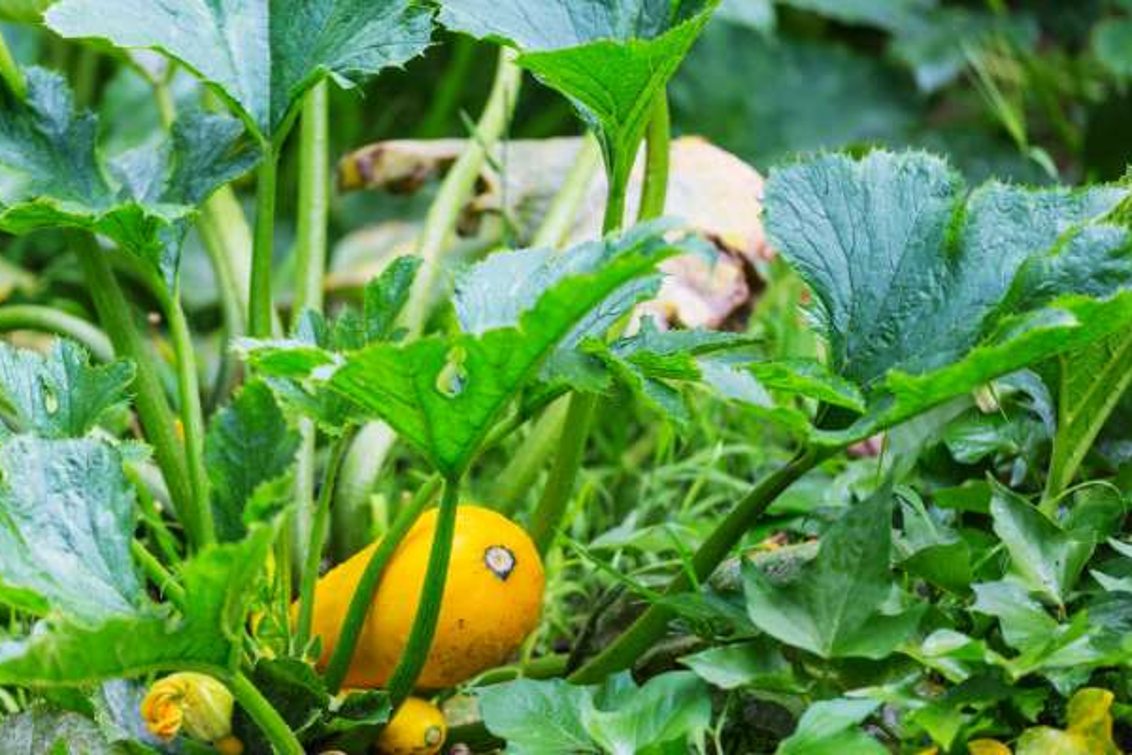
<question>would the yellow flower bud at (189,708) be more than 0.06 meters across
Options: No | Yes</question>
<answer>No</answer>
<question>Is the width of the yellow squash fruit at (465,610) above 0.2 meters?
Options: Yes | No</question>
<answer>No</answer>
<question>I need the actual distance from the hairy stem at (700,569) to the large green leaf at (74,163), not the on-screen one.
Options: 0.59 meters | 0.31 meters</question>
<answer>0.59 meters</answer>
